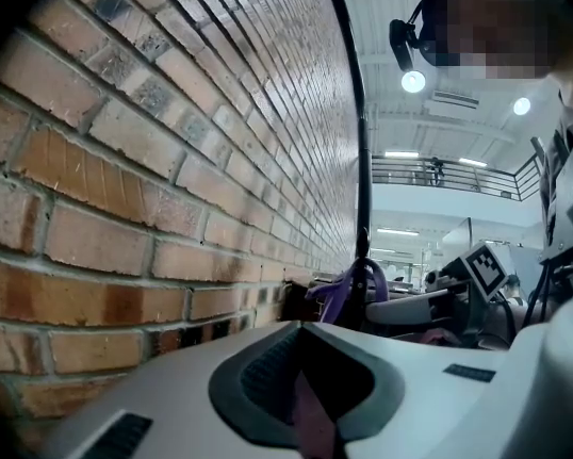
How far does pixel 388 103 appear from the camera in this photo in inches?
154.01

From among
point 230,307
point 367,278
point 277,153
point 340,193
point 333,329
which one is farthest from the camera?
point 340,193

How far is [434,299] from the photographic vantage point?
0.126 meters

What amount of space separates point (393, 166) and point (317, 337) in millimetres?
5143

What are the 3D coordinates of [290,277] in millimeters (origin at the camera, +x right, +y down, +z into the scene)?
(11, 166, 542)

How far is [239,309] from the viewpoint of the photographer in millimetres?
316

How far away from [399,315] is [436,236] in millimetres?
5250

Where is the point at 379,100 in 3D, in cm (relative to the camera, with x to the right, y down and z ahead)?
(284.1, -422.2, 393.2)

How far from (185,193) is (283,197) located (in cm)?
29.1

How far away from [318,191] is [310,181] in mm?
141

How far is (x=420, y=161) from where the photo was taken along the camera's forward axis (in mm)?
3466

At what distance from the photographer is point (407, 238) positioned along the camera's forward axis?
160.93 inches

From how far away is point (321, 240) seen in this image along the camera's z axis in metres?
0.904

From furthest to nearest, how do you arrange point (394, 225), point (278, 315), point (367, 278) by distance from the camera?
point (394, 225) > point (278, 315) > point (367, 278)

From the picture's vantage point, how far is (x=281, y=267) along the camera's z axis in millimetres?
479

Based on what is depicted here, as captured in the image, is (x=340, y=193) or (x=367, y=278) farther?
(x=340, y=193)

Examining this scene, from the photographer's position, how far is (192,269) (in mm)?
223

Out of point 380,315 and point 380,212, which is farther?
point 380,212

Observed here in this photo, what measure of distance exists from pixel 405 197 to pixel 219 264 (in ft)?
14.871

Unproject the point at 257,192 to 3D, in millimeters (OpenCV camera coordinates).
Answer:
(-65, -83, 355)

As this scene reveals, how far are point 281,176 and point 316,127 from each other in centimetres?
44.6

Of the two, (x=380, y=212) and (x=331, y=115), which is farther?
(x=380, y=212)

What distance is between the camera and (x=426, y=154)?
451.9 centimetres
